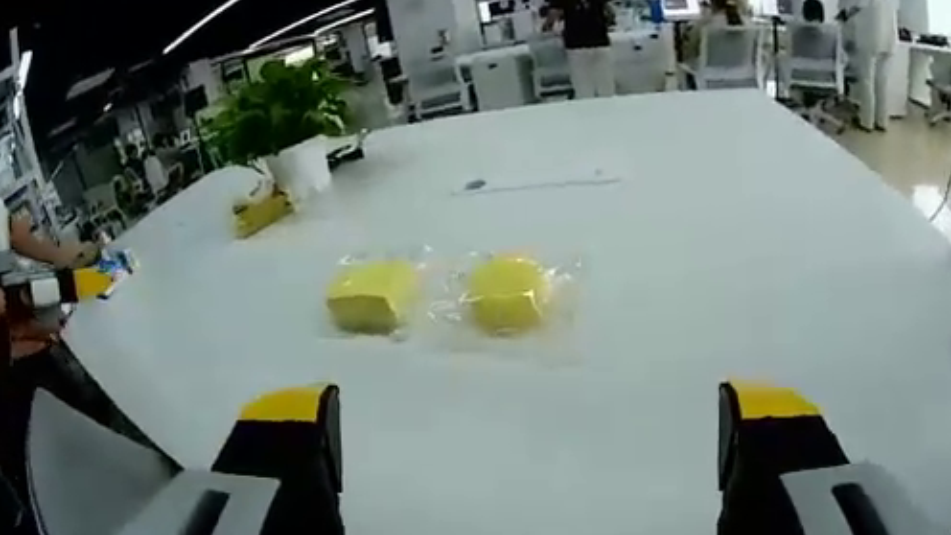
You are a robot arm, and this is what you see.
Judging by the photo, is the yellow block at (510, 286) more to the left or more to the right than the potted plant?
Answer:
right
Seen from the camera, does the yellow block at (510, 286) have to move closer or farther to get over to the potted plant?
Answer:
farther
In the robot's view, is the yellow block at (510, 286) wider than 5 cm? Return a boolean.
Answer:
true
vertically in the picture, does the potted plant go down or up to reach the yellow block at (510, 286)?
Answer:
down
